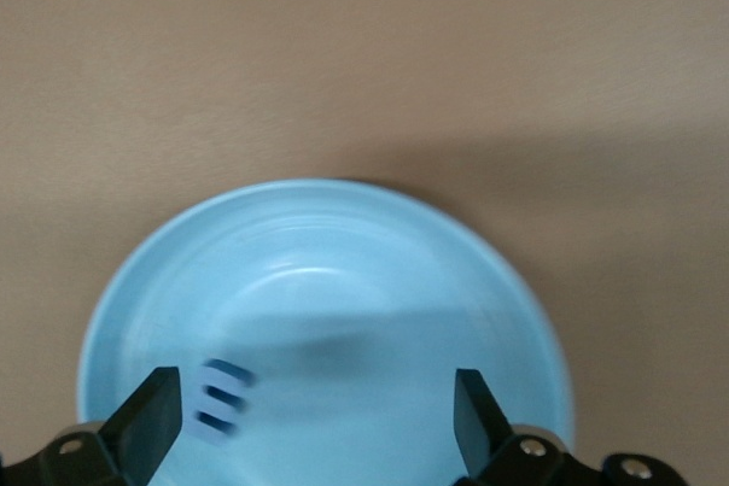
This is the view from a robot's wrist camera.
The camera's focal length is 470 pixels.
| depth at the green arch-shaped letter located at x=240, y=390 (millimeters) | Not in frame. |
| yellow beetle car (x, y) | Not in the image. |
| distance from fingertips to the blue plate located at x=319, y=286 (millimeters) | 51 |
